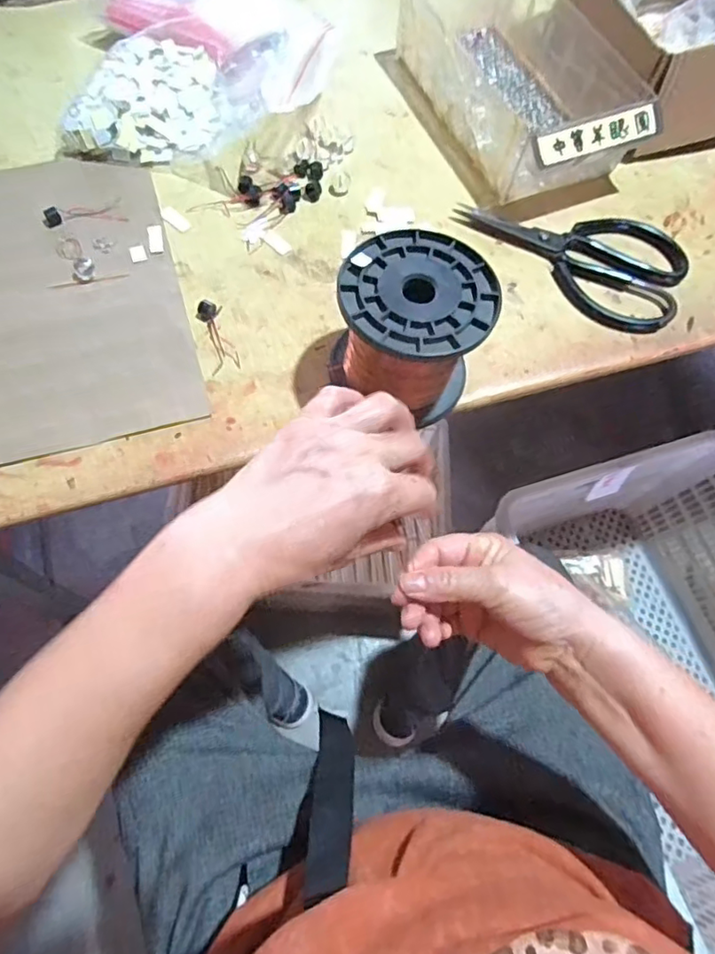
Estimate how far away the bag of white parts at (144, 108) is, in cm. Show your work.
Opposite edges: (62, 118), (228, 118)
Actual size ≈ 14.5 cm
Size in pixels = 228 − 62 = 166 px
Focal length ≈ 580 px
Depth = focal length × actual size ÷ size in pixels = 580 × 14.5 ÷ 166 = 50.7 cm
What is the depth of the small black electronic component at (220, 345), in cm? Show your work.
Opposite edges: (200, 300), (222, 367)
Actual size ≈ 5.2 cm
Size in pixels = √((222 − 200)² + (367 − 300)²) = 71 px
Depth = focal length × actual size ÷ size in pixels = 580 × 5.2 ÷ 71 = 42.5 cm
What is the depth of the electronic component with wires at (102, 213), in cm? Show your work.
Opposite edges: (43, 225), (127, 217)
Actual size ≈ 6.9 cm
Size in pixels = √((127 − 43)² + (225 − 217)²) = 84 px
Depth = focal length × actual size ÷ size in pixels = 580 × 6.9 ÷ 84 = 47.6 cm
